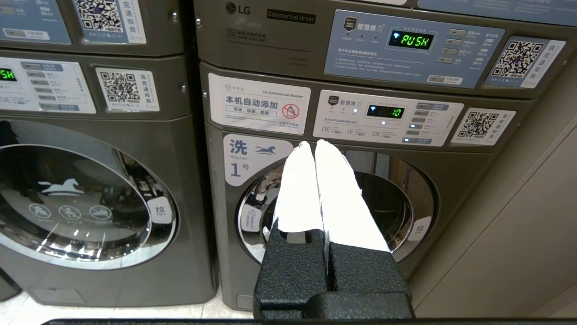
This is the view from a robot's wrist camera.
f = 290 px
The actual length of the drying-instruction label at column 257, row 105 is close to 19 cm.
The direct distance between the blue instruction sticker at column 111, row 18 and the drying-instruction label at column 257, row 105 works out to 27 cm.
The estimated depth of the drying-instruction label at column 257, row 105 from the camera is 56 cm.
